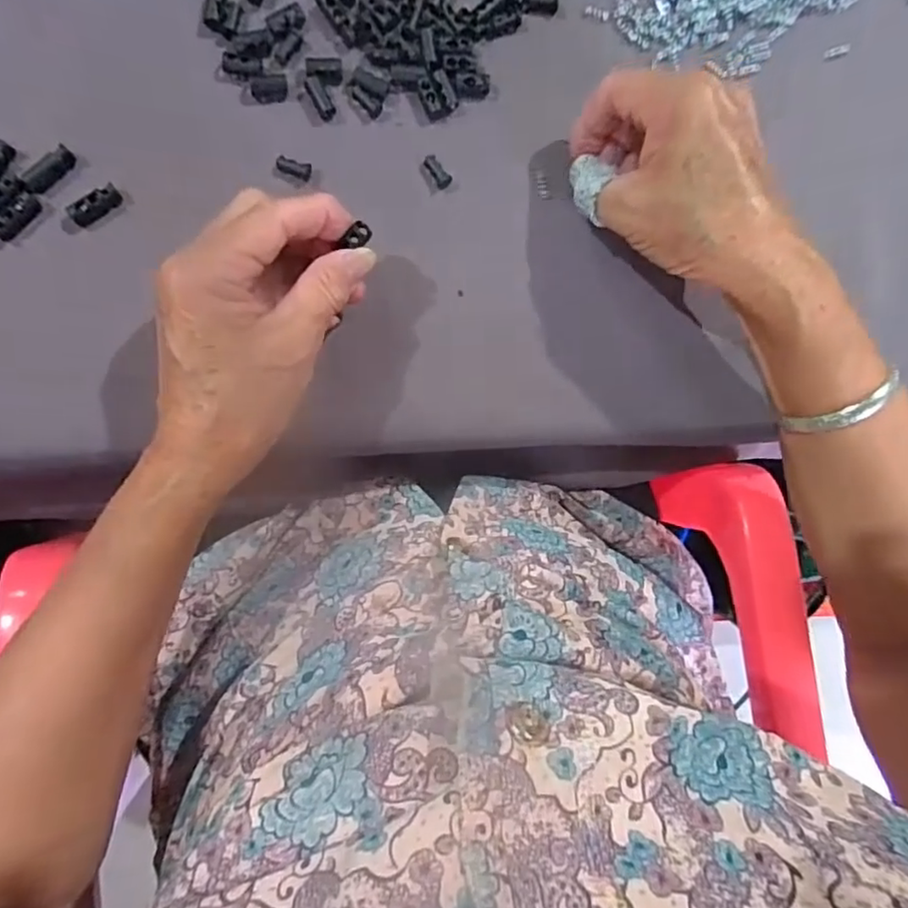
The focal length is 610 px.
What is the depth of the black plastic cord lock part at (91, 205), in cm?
28.5
